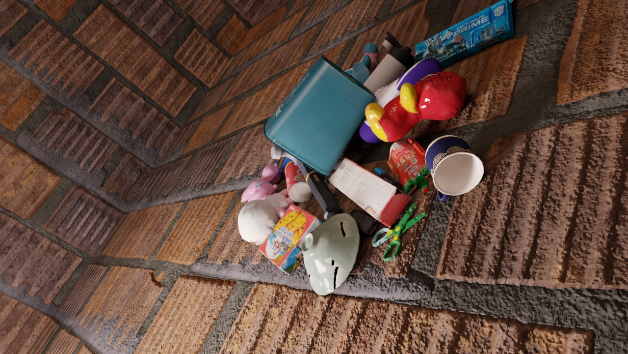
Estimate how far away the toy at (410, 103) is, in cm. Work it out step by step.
Edges: (369, 125), (466, 85)
Real span across the line of sight ≈ 22.1 cm
Span in pixels = √((466 − 369)² + (125 − 85)²) = 105 px
Focal length ≈ 450 px
Depth = focal length × real span / span in pixels = 450 × 22.1 / 105 = 94.7 cm
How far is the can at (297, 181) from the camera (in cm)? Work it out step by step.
Edges: (286, 163), (305, 202)
Real span across the line of sight ≈ 11.6 cm
Span in pixels = √((305 − 286)² + (202 − 163)²) = 43 px
Depth = focal length × real span / span in pixels = 450 × 11.6 / 43 = 121.4 cm
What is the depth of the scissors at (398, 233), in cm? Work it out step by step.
Edges: (426, 213), (382, 257)
Real span across the line of sight ≈ 11.8 cm
Span in pixels = √((426 − 382)² + (257 − 213)²) = 62 px
Depth = focal length × real span / span in pixels = 450 × 11.8 / 62 = 85.6 cm
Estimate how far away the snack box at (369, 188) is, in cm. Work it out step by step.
Edges: (337, 167), (400, 213)
Real span across the line of sight ≈ 16.8 cm
Span in pixels = √((400 − 337)² + (213 − 167)²) = 78 px
Depth = focal length × real span / span in pixels = 450 × 16.8 / 78 = 96.9 cm
